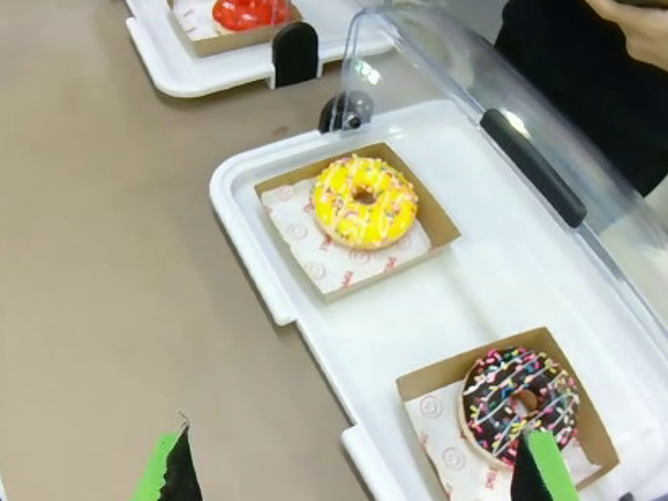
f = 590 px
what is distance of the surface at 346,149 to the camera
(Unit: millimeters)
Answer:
583 mm
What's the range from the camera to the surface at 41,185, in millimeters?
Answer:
542 mm
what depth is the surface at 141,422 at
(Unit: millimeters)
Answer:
420 mm
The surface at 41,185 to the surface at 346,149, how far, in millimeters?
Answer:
312 mm
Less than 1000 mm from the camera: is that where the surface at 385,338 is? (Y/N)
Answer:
Y
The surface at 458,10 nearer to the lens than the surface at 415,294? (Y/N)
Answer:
N
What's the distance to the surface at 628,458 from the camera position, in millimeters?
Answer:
430 mm
